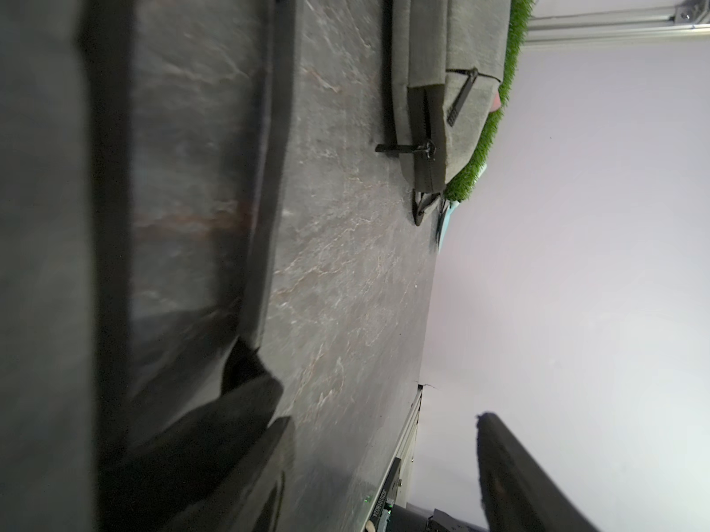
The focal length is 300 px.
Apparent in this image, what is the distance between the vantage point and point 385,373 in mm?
312

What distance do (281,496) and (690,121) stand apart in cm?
79.1

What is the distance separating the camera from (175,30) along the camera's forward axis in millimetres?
73

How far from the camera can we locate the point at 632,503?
0.555m

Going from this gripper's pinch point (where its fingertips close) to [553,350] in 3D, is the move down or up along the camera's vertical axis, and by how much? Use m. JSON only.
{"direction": "down", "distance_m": 0.116}

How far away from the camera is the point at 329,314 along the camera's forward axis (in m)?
0.172

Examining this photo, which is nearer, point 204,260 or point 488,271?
point 204,260

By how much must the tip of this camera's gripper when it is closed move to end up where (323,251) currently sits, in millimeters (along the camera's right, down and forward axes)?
(-24, -56, 60)

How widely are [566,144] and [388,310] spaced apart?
0.540 m

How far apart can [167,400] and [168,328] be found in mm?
19

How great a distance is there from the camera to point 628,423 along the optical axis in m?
0.548

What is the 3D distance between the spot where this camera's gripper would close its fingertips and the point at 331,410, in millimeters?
109

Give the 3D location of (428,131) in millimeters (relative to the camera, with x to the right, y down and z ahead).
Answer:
(47, -79, 183)

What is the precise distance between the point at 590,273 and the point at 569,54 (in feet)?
1.328

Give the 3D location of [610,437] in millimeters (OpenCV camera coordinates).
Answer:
(517, 324, 562)

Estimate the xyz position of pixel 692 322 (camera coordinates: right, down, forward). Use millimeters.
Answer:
(623, 98, 498)

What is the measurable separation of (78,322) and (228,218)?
1.68 inches

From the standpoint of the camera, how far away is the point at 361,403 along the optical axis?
254 millimetres

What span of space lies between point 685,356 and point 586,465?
0.277 metres

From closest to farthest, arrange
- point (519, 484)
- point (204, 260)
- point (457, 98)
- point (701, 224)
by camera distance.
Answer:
point (519, 484), point (204, 260), point (457, 98), point (701, 224)

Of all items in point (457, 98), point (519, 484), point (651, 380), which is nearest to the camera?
point (519, 484)

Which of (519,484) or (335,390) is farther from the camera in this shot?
(335,390)

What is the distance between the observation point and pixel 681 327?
50.4 centimetres

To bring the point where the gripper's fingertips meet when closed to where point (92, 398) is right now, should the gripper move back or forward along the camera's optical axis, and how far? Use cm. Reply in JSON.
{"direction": "back", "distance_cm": 2.5}

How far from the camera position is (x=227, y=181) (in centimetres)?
9.3

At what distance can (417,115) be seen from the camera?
182 mm

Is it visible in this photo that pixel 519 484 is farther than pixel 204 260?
No
